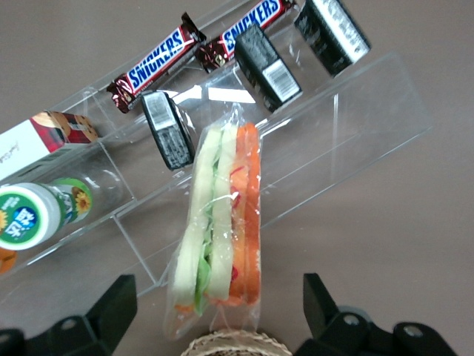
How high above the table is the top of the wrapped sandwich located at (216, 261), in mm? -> 253 mm
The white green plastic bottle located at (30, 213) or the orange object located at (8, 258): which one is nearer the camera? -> the white green plastic bottle
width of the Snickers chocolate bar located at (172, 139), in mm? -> 28 mm
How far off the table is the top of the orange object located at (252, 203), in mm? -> 242 mm
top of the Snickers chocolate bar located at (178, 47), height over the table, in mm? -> 51 mm
